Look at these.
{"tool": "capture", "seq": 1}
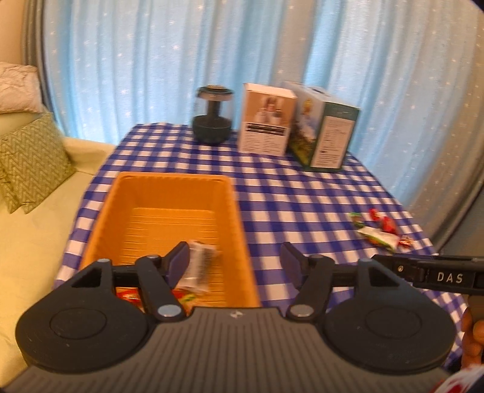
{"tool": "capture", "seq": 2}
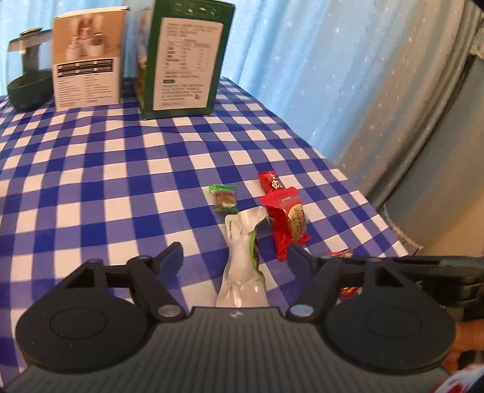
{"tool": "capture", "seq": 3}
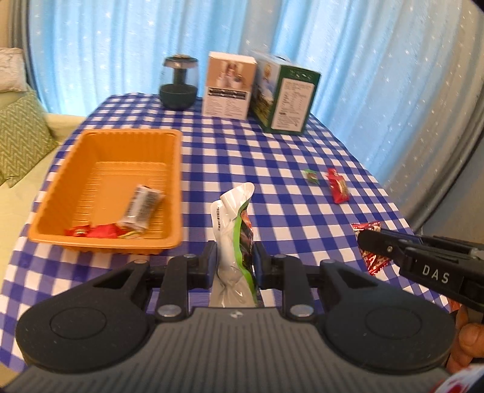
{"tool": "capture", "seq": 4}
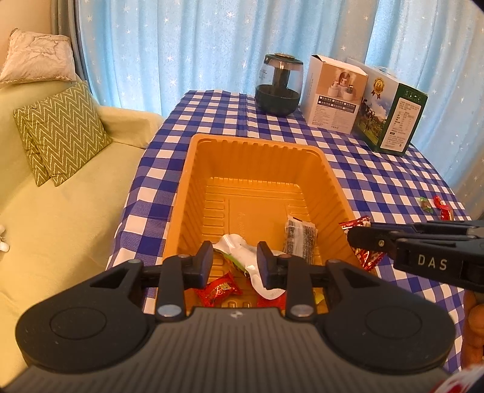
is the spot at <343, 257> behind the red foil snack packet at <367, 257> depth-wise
Yes.

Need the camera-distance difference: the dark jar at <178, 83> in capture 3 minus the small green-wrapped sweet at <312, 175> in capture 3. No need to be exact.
About 128 mm.

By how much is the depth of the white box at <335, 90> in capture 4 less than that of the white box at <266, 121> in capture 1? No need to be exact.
98 mm.

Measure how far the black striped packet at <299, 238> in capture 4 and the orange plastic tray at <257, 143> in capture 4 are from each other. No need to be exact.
About 160 mm.

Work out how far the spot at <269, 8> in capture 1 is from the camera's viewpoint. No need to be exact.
About 653 mm.

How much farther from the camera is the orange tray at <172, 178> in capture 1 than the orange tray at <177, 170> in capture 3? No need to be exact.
52 mm.

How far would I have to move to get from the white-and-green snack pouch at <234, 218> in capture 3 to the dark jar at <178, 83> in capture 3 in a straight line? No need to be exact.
About 604 mm.

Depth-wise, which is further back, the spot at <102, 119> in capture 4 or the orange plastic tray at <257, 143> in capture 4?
The spot at <102, 119> in capture 4.

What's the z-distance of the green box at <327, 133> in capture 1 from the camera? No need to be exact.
About 539 mm.

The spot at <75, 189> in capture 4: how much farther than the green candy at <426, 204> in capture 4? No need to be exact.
About 388 mm.

